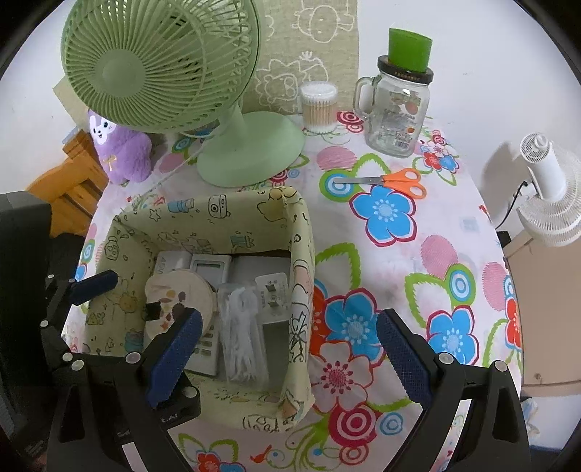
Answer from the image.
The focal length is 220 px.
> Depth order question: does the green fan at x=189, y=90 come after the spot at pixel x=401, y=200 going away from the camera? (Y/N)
N
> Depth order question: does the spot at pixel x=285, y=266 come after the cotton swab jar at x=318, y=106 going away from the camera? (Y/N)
N
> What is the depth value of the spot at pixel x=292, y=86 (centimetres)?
Depth: 31.4 cm.
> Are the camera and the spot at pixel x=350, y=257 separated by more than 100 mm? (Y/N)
Y
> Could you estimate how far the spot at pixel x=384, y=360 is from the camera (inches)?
Roughly 7.2 in from the viewpoint.
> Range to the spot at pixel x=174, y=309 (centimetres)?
18.6 cm or so.
